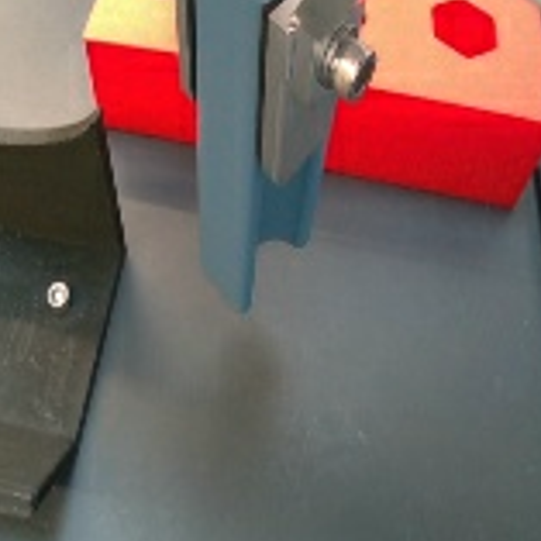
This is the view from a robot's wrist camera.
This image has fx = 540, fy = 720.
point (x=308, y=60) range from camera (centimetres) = 12.4
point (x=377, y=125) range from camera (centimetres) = 26.6
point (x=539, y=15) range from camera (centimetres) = 28.3
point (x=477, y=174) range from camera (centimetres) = 28.0
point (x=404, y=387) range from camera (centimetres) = 24.8
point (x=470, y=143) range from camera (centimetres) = 26.6
